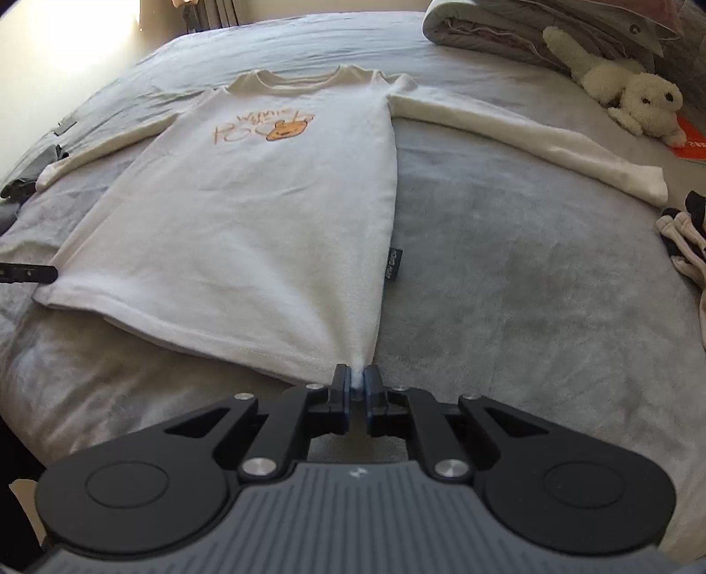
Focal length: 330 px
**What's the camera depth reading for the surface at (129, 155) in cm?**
38.1

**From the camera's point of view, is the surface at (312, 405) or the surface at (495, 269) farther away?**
surface at (495, 269)

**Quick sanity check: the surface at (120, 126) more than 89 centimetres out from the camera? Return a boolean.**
false

